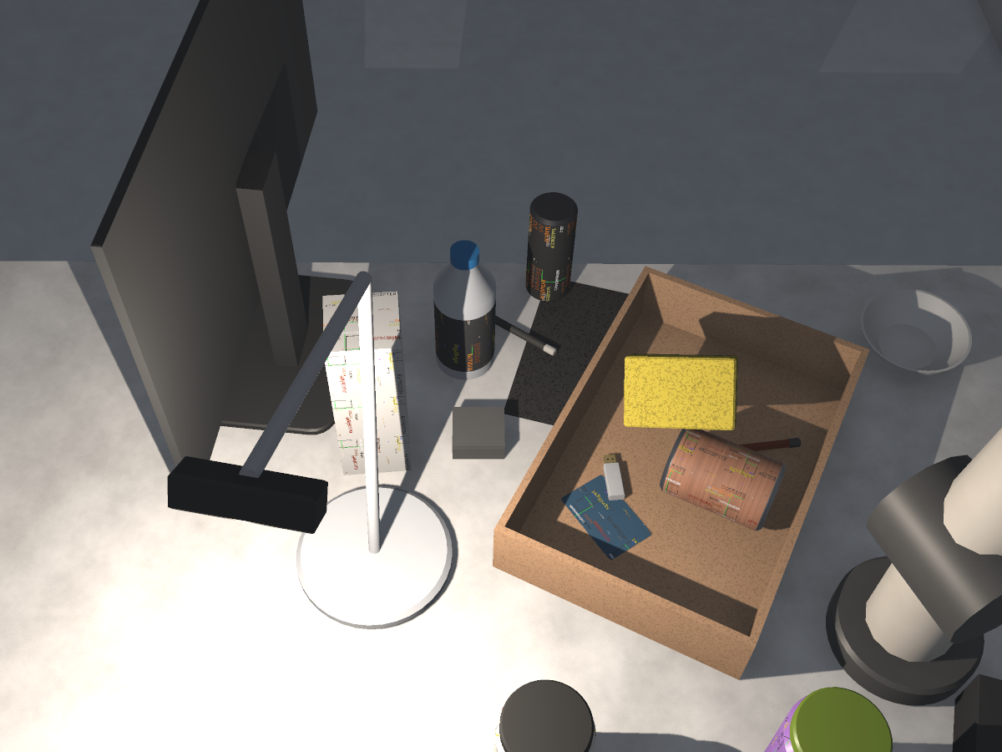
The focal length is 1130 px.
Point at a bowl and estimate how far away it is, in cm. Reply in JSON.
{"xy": [915, 331], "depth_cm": 132.0}
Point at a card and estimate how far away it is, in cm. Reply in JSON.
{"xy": [605, 518], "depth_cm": 116.0}
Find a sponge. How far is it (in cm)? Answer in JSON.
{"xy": [680, 391], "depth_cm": 112.3}
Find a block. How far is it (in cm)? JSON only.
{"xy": [478, 433], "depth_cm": 119.4}
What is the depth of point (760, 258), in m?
2.435
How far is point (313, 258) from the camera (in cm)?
240.6
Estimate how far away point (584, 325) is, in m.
1.318
